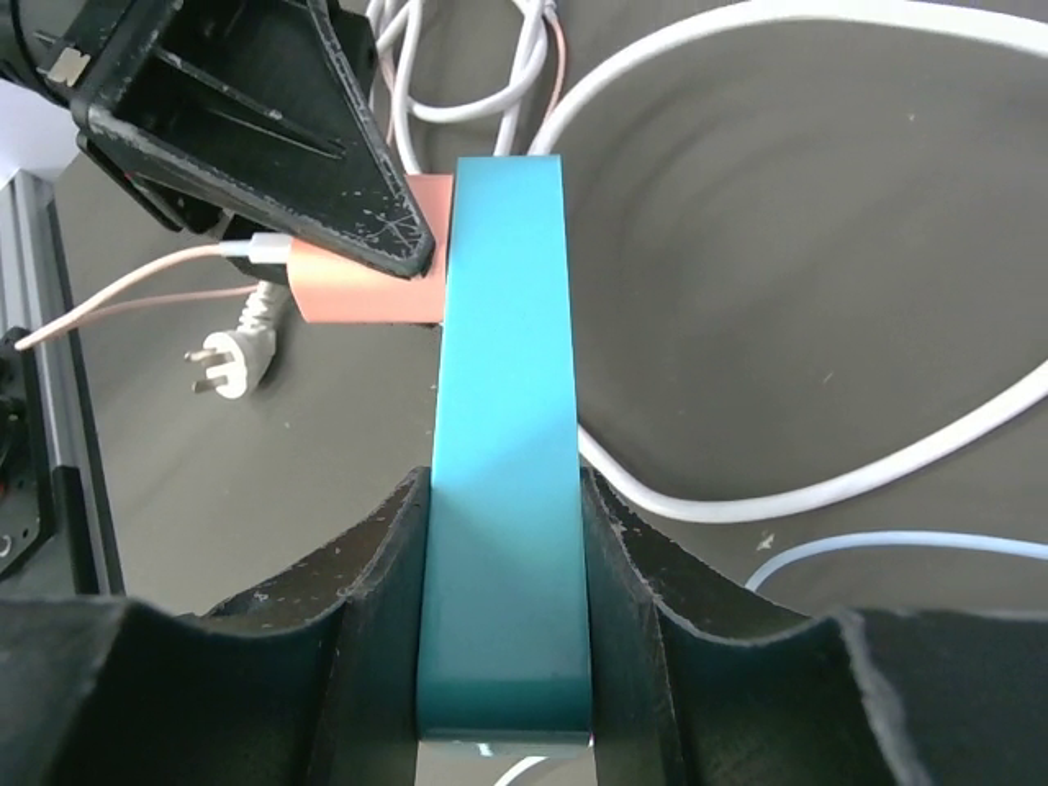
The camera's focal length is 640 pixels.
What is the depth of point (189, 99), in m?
0.157
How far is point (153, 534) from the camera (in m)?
0.350
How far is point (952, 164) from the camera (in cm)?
20.8
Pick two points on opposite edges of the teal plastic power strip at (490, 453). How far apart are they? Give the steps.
Real size ≈ 2.9 cm
Edges: (434, 453), (577, 453)
Size in pixels = 577 − 434 = 143 px
